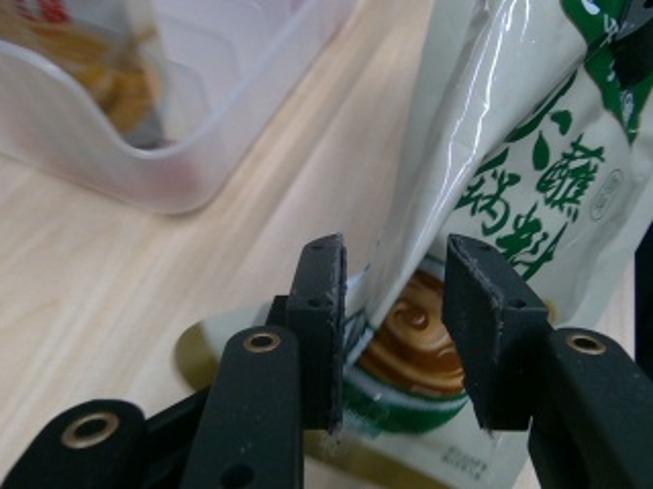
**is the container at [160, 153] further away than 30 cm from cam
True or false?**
false

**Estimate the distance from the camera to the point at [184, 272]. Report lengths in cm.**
19.8

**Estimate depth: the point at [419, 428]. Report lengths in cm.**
14.5

